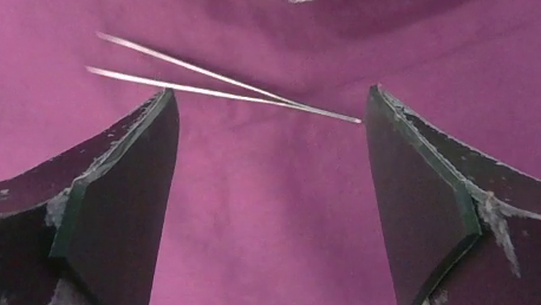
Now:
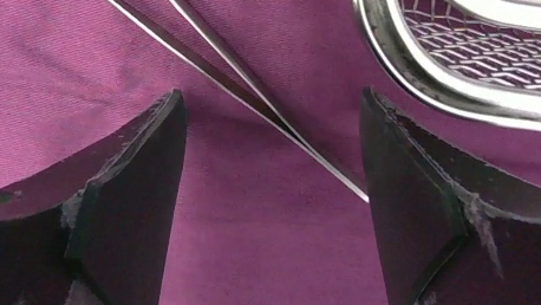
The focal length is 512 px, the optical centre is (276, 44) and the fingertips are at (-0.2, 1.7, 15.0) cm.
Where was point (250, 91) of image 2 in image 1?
[255, 93]
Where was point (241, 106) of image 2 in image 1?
[255, 105]
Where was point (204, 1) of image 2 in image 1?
[204, 57]
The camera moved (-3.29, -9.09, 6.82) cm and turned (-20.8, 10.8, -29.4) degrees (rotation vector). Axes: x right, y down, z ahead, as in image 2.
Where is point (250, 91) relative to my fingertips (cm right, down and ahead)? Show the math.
Match in image 1: (255, 93)
Lens distortion: small
Corrected for the turn = (255, 93) rotated by (20.8, -10.8, 29.4) degrees = (183, -134)
Parallax in y = -134 - 91 = -225 px
Pixels from centre = -134 - 44 = -178 px
Depth = (focal length * move down - pixels from centre * move ahead) / parallax = (512 * (-9.09) - (-178) * 6.82) / (-225) = (-4654.08 - (-1213.96)) / (-225) = -3440.12 / (-225) = 15.3 cm
Right of the camera = (x - centre x) * depth / focal length = (250 - 276) * 15.3 / 512 = -0.8 cm
Down from the camera = (y - centre y) * depth / focal length = (91 - 44) * 15.3 / 512 = 1.4 cm
Offset = (right, down, depth) - fingertips = (-0.8, 1.4, 15.3) - (-0.2, 1.7, 15.0) = (-0.6, -0.3, 0.3) cm
Between the fingers? yes
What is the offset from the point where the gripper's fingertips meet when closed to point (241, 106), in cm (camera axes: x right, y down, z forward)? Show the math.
Match in image 1: (255, 105)
Lens distortion: small
Corrected for the turn = (255, 105) rotated by (20.8, -10.8, 29.4) degrees = (178, -122)
Parallax in y = -122 - 106 = -228 px
Pixels from centre = -122 - 44 = -166 px
Depth = (focal length * move down - pixels from centre * move ahead) / parallax = (512 * (-9.09) - (-166) * 6.82) / (-228) = (-4654.08 - (-1132.12)) / (-228) = -3521.96 / (-228) = 15.4 cm
Right of the camera = (x - centre x) * depth / focal length = (241 - 276) * 15.4 / 512 = -1.1 cm
Down from the camera = (y - centre y) * depth / focal length = (106 - 44) * 15.4 / 512 = 1.9 cm
Offset = (right, down, depth) - fingertips = (-1.1, 1.9, 15.4) - (-0.2, 1.7, 15.0) = (-0.9, 0.2, 0.4) cm
Between the fingers? yes
